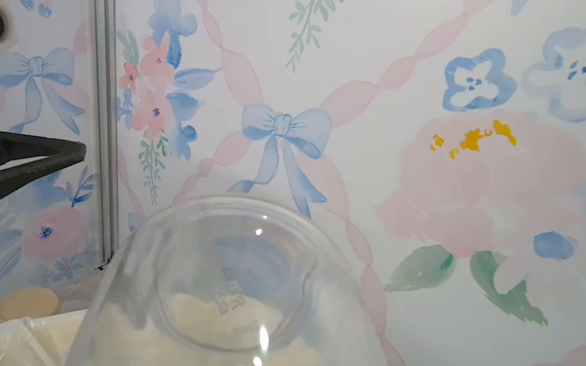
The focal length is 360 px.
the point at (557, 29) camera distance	0.385 meters
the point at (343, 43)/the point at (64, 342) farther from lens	the point at (343, 43)
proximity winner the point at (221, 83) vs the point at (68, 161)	the point at (68, 161)
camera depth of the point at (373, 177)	0.483 meters
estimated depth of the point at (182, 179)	0.652 meters
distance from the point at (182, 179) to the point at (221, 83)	0.185 meters
